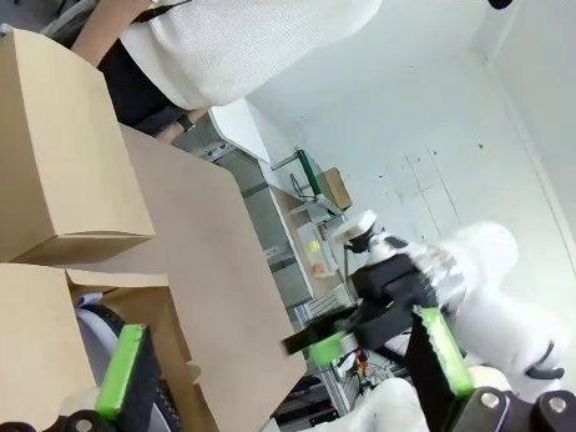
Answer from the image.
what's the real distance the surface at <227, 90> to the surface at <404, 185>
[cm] Best guess: 293.2 cm.
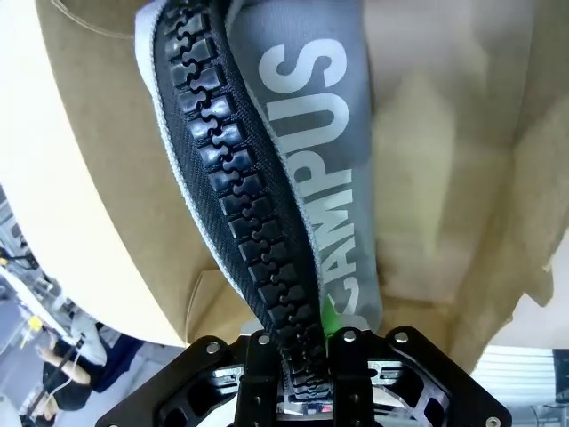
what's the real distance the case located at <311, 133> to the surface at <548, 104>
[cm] Best guess: 9.8 cm.
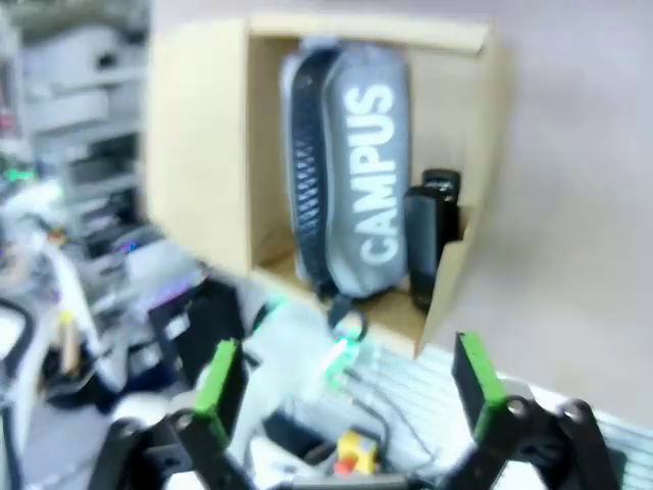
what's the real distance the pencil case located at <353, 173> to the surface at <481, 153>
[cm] Best guess: 11.2 cm.
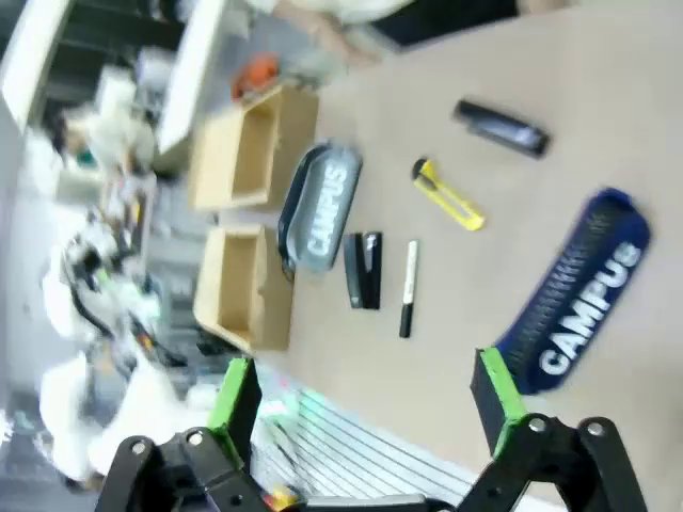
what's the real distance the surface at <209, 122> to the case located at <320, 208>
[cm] Best guess: 52.5 cm.
